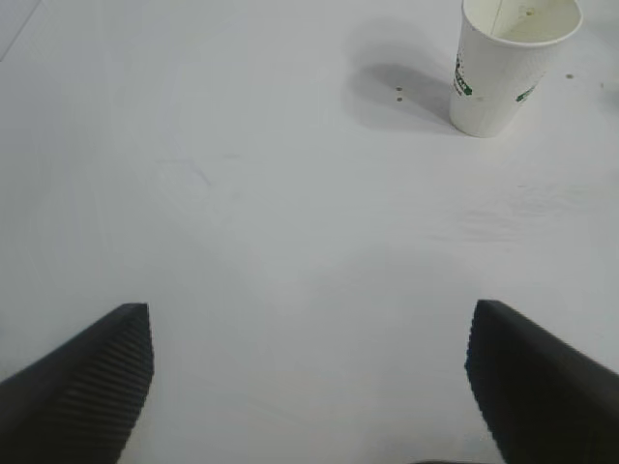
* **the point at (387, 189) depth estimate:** 17 in
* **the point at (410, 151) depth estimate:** 18 in
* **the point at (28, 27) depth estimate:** 22 in
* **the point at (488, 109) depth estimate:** 17 in
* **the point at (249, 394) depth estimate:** 13 in
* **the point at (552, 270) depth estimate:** 15 in
